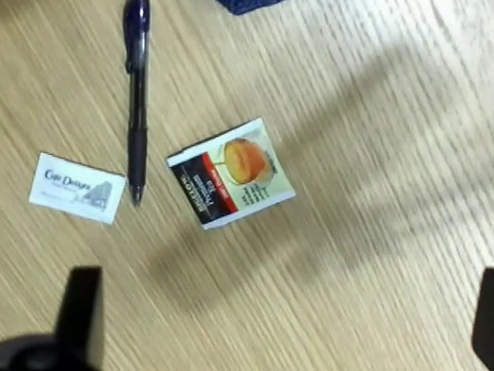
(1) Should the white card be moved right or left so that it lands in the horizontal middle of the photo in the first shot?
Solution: right
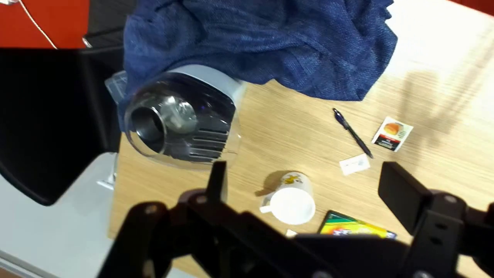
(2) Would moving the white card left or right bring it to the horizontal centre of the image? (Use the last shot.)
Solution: left
